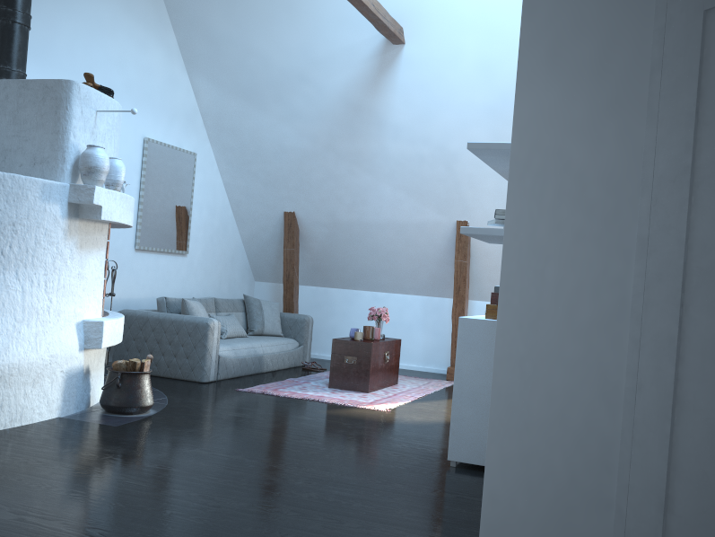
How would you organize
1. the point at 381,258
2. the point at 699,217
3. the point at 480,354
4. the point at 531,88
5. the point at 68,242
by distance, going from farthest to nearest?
the point at 381,258 > the point at 68,242 > the point at 480,354 > the point at 531,88 > the point at 699,217

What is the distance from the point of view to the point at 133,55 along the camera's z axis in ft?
27.0

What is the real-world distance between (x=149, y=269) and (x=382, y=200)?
109 inches

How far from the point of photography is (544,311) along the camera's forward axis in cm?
258

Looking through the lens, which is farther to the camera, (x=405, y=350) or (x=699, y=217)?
(x=405, y=350)

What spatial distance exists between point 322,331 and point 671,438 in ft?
28.4

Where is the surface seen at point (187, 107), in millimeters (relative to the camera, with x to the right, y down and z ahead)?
(-1953, -1847, 9193)

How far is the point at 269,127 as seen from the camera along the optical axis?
9249mm

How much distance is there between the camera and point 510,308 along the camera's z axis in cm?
276

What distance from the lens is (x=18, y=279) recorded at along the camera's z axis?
5.18m

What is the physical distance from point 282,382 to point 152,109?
3.24m

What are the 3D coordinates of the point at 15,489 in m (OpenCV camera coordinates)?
(-1.59, 1.03, 3.72)

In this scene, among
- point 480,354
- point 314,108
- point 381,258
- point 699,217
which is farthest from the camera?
point 381,258

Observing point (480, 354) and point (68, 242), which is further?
point (68, 242)

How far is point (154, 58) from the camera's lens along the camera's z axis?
28.1 ft

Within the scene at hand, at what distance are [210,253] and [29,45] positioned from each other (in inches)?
140

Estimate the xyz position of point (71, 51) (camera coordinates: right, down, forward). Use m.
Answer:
(-2.64, -2.00, 7.42)

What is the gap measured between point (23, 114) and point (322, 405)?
3.25 metres

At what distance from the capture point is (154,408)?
240 inches

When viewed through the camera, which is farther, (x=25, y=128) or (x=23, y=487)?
(x=25, y=128)

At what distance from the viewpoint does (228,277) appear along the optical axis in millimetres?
10319

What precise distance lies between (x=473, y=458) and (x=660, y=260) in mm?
2955

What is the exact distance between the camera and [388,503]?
396cm
